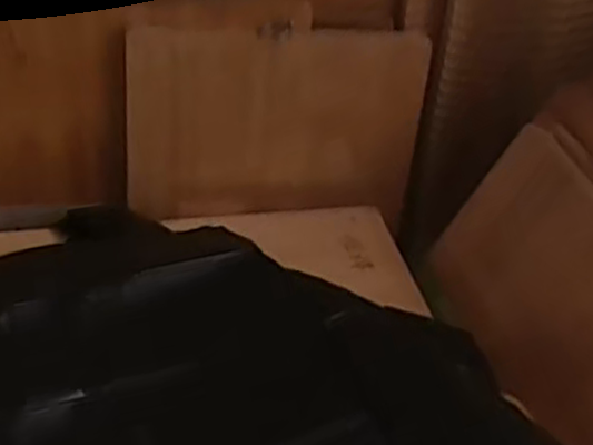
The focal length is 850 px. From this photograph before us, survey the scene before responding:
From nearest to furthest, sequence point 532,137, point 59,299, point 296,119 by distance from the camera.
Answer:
point 59,299
point 532,137
point 296,119

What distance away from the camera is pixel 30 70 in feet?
2.208

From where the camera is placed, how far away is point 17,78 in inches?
26.59

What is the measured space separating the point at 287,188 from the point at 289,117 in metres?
0.066

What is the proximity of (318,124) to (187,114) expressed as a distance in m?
0.110

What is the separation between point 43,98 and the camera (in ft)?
2.257

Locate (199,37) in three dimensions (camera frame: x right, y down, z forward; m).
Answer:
(-0.076, -0.146, 0.662)

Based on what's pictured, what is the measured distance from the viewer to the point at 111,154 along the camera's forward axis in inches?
28.43

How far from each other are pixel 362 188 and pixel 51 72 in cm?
28.0

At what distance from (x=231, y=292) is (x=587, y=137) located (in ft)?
0.971

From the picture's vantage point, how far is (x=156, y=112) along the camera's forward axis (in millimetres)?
682

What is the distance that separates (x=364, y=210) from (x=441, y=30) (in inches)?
6.81

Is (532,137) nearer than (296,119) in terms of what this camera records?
Yes

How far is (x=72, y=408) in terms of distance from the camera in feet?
1.623

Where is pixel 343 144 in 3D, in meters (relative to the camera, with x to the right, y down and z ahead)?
(0.040, -0.067, 0.725)

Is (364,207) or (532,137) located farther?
(364,207)

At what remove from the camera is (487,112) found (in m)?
0.789

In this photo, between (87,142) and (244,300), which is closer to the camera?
(244,300)

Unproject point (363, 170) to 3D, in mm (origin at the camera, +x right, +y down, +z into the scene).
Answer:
(58, -45, 738)

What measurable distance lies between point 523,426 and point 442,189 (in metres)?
0.393

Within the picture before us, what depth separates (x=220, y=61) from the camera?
2.204 ft

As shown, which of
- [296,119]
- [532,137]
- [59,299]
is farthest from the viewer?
[296,119]

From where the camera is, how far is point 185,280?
1.788ft
